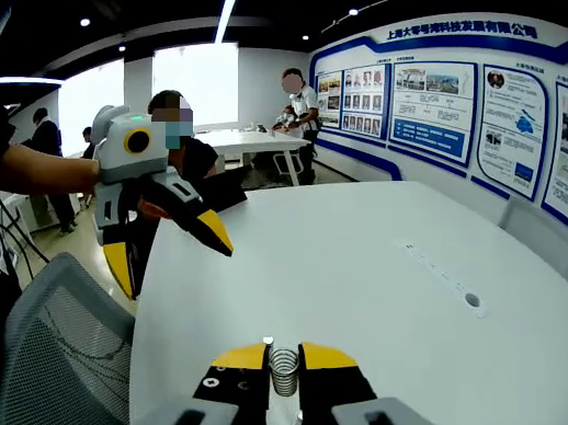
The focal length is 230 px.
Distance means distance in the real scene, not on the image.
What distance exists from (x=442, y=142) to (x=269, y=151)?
6.083ft

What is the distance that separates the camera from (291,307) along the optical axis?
33.8cm

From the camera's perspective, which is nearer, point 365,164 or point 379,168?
point 379,168

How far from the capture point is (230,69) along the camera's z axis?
3.831 m

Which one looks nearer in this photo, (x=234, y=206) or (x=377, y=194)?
(x=234, y=206)

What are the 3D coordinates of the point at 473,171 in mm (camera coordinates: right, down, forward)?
(1725, -433, 1583)

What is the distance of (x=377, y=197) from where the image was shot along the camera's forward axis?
80.1 centimetres

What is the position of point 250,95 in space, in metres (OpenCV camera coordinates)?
(-0.656, -2.330, 4.155)

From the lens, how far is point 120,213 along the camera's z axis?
6.89 inches

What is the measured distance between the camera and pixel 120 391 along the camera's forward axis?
0.186 meters

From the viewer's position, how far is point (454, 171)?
1798 mm

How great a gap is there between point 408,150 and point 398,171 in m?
0.314

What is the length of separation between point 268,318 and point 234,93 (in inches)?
180.79

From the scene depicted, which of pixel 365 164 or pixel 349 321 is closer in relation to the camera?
pixel 349 321

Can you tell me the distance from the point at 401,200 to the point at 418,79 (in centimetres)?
213.0

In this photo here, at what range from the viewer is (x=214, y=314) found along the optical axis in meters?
0.317

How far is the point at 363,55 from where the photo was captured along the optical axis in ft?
8.772
